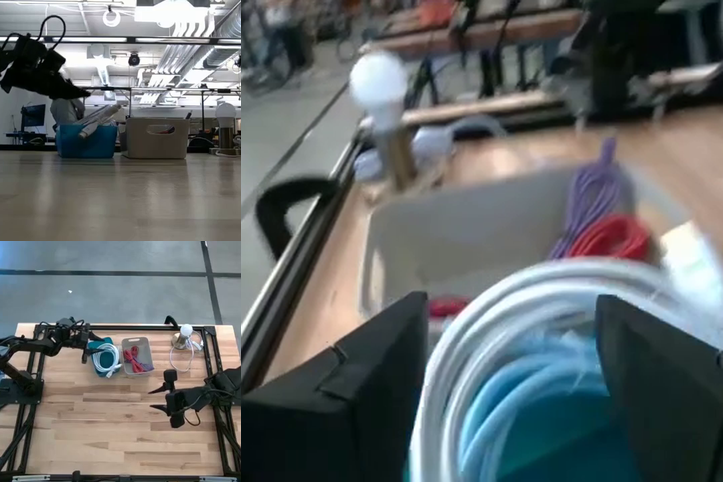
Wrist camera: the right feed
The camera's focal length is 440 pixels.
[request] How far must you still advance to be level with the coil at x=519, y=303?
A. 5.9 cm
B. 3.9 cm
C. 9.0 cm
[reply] A. 5.9 cm
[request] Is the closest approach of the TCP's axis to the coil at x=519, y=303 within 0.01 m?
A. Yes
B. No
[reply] B. No
